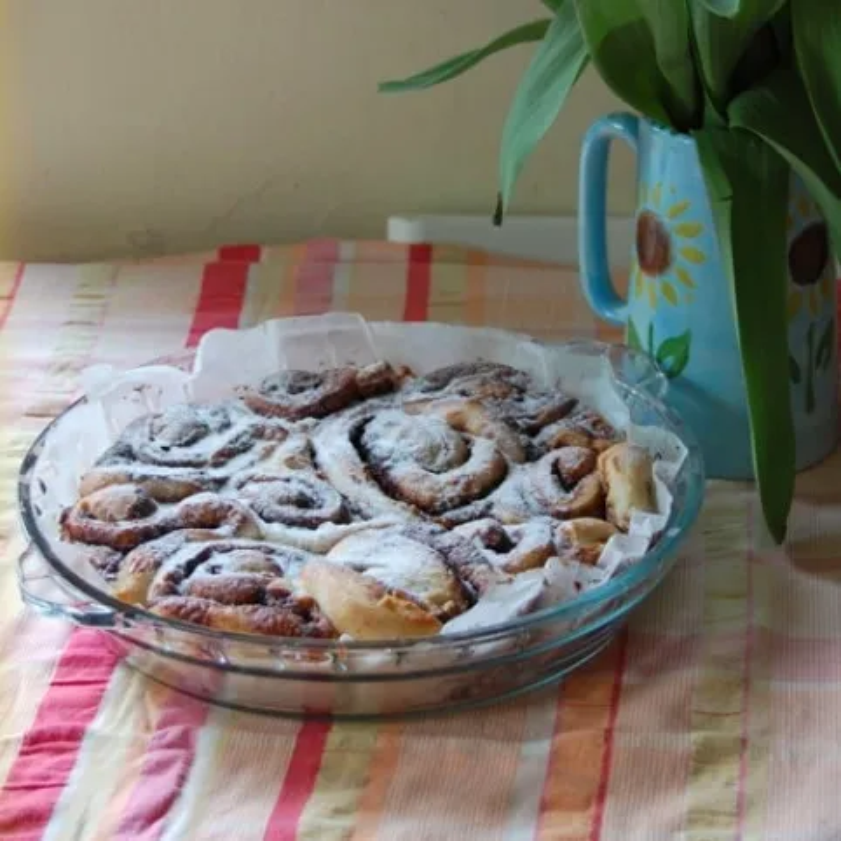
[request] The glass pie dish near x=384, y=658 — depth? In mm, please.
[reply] 848 millimetres
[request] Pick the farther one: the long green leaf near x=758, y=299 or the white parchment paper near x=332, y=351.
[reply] the white parchment paper
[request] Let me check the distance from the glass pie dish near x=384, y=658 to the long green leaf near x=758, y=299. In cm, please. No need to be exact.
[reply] 21 centimetres
